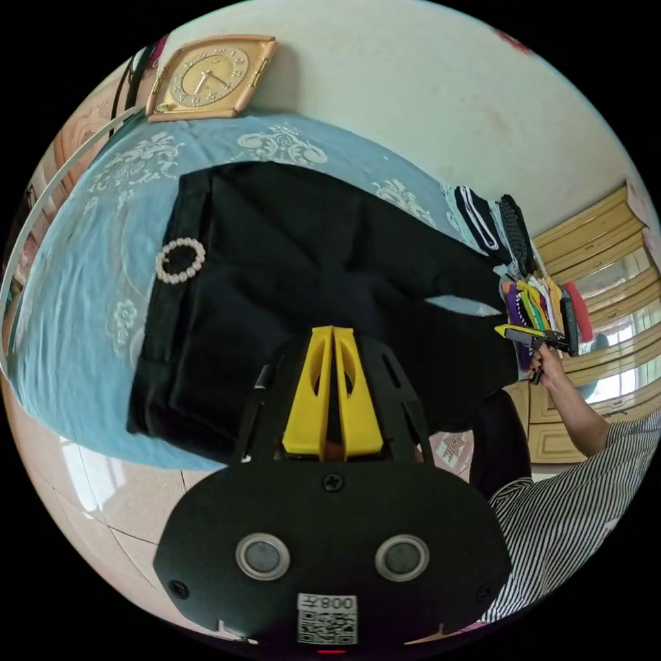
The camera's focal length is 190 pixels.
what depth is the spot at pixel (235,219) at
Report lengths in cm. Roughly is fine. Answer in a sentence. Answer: The spot at pixel (235,219) has a depth from the camera of 29 cm.
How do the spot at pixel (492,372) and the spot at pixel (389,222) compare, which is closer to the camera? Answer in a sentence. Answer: Comparing the spot at pixel (492,372) with the spot at pixel (389,222), the nearer to the camera is the spot at pixel (389,222).
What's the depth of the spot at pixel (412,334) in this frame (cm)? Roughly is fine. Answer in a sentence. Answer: The image puts the spot at pixel (412,334) at a depth of 39 cm.
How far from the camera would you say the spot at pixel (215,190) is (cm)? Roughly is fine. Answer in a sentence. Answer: Measured from the camera, the spot at pixel (215,190) is 28 cm away.
